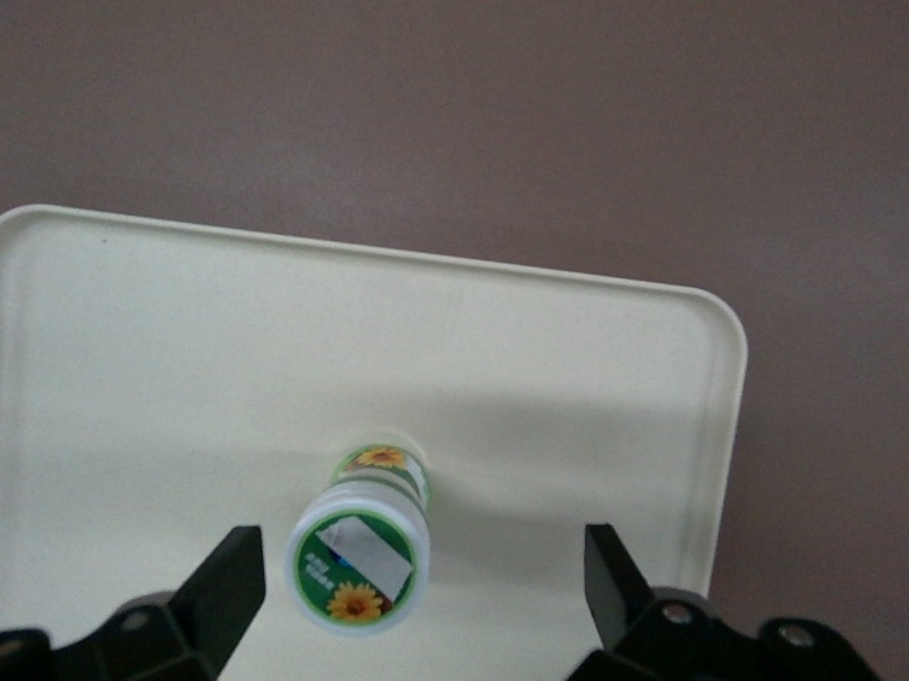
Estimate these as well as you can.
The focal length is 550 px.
Input: Relative to the gripper, where exactly is the tray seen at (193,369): left/right, above/below, ahead/behind? Roughly is fine.
Output: 13 centimeters to the left, 2 centimeters up and 13 centimeters forward
